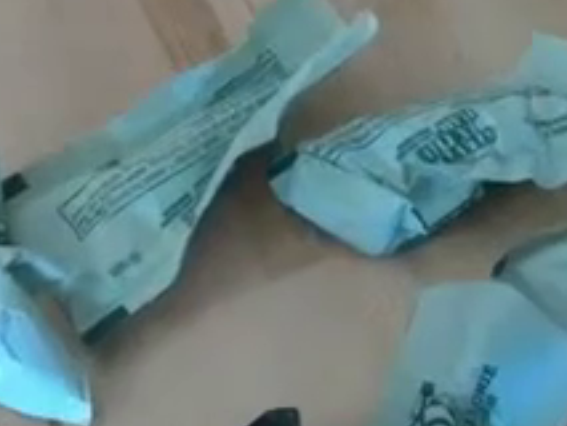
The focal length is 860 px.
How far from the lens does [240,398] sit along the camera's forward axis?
4.50 inches

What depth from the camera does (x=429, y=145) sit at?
0.12m

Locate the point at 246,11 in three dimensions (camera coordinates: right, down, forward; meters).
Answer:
(-0.006, -0.034, 0.154)

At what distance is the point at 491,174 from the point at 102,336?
0.06 meters

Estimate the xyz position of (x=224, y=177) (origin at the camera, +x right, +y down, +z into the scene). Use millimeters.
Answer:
(-8, -5, 124)

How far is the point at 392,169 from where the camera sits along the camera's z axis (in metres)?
0.12

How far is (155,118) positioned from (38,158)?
0.069 feet

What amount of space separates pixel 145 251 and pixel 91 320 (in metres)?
0.01

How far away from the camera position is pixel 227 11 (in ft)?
0.51

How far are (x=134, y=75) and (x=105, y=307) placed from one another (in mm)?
46

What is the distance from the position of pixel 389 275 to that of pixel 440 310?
1.7 cm

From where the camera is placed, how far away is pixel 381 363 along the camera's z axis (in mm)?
115

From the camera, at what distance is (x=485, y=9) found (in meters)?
0.15

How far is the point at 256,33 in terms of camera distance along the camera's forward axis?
0.14 metres

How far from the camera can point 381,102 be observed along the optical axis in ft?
0.46

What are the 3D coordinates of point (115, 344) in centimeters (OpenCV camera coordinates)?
(-2.3, 1.8, 12.1)

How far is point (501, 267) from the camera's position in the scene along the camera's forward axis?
0.381 feet
